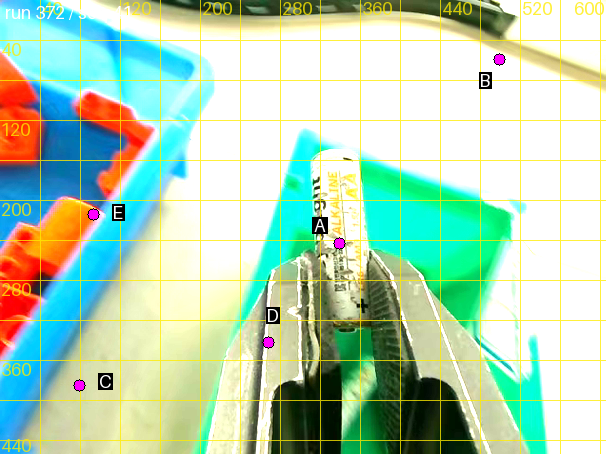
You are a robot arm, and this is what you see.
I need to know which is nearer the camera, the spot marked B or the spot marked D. the spot marked D
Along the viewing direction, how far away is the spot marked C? 0.166 m
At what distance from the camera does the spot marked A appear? 0.094 m
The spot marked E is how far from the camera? 0.177 m
